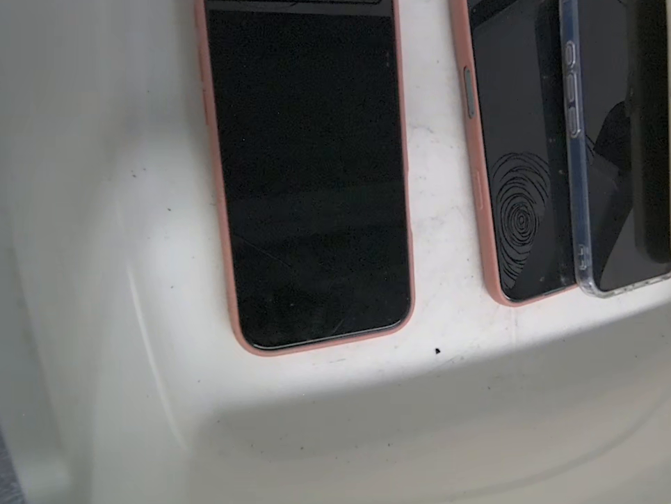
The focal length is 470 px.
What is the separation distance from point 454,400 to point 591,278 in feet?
0.298

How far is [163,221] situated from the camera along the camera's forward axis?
18.9cm

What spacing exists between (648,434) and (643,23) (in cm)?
19.8

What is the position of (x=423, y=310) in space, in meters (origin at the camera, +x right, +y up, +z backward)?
(0.043, -0.026, -0.216)

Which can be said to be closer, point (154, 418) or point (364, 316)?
point (154, 418)

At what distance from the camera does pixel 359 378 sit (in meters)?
0.211

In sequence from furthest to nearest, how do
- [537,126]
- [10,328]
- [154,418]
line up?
[537,126] > [154,418] > [10,328]

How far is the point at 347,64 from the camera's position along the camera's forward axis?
0.631 feet

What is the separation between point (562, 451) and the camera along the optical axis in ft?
0.667

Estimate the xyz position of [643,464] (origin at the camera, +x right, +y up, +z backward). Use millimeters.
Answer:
(142, -93, -186)

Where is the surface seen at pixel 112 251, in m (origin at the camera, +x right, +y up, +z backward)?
(-0.067, 0.000, -0.171)

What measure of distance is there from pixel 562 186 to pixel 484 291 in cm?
6.4

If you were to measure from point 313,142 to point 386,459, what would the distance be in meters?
0.131

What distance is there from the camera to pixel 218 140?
183mm

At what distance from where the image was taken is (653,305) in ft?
0.835

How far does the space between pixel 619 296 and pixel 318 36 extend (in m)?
0.209

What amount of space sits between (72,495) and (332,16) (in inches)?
6.43

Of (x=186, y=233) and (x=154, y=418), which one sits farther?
(x=186, y=233)

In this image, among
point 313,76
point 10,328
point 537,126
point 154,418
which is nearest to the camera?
point 10,328

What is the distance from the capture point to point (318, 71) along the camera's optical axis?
19.0 centimetres

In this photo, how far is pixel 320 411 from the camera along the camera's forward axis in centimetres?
20.8

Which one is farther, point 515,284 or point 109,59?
point 515,284

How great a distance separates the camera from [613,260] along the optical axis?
218 mm
